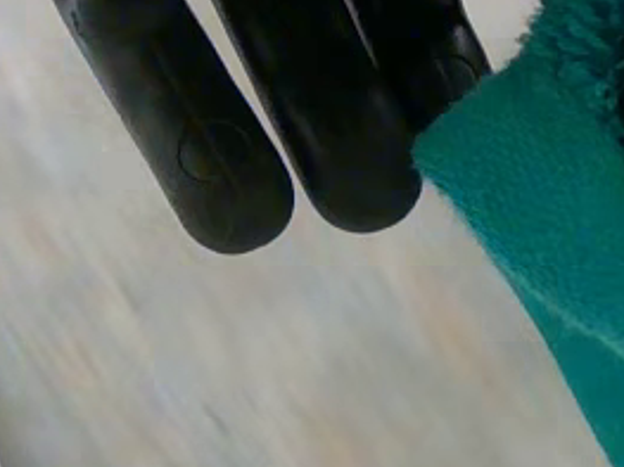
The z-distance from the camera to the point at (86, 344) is 578 mm.
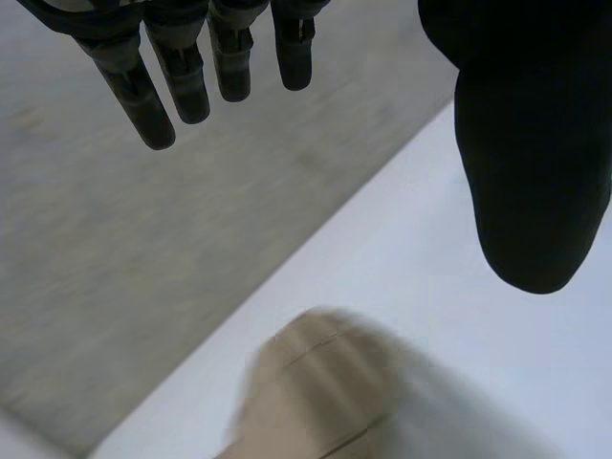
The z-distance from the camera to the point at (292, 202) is 656 mm.
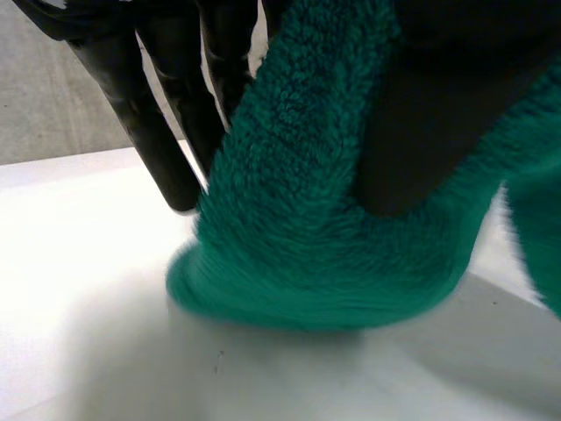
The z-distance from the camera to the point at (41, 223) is 346 mm.
